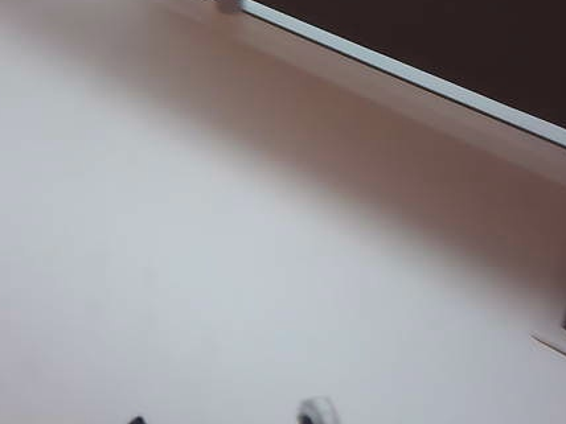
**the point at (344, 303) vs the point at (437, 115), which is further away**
the point at (437, 115)

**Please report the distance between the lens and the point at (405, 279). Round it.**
about 33 centimeters

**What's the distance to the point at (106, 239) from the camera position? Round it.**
about 33 centimeters

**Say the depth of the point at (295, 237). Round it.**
about 34 centimeters

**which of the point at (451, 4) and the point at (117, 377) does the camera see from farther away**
the point at (451, 4)

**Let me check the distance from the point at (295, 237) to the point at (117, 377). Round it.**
about 12 centimeters

